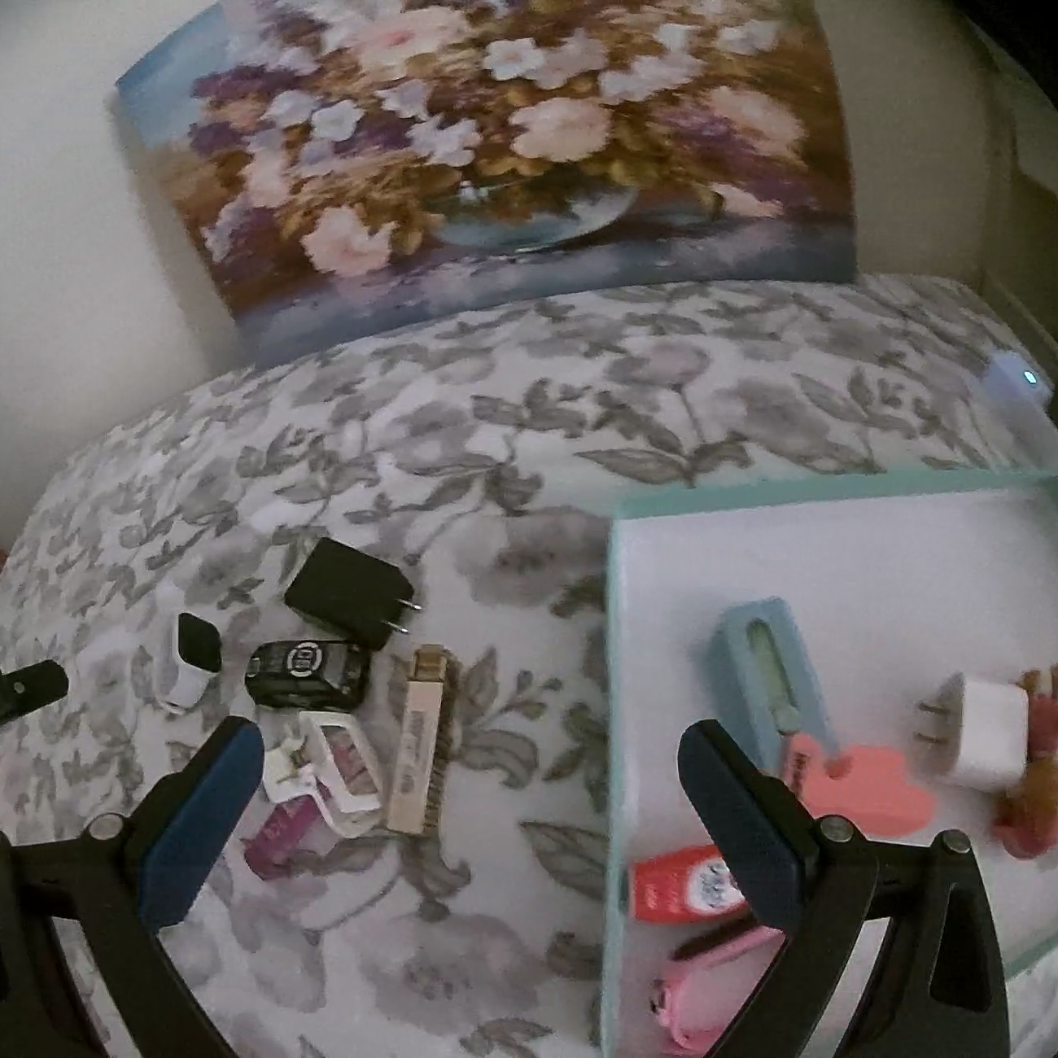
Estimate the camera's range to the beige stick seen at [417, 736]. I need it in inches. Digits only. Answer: 7.5
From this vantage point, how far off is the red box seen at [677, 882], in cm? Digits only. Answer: 13.0
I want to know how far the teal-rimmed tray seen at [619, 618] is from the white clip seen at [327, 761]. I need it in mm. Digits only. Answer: 128
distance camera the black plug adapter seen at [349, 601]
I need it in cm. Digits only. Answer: 22.9
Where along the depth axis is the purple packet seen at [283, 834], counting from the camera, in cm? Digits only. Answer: 18.7
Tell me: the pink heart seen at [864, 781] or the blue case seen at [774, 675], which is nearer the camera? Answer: pink heart
